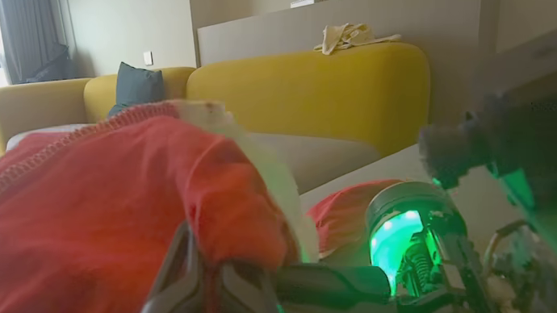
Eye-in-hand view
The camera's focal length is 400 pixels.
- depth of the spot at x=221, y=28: 218.9 centimeters
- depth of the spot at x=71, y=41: 329.8 centimeters
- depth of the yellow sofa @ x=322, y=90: 153.9 centimeters
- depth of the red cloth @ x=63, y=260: 10.8 centimeters
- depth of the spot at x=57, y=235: 11.6 centimeters
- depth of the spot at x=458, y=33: 146.9 centimeters
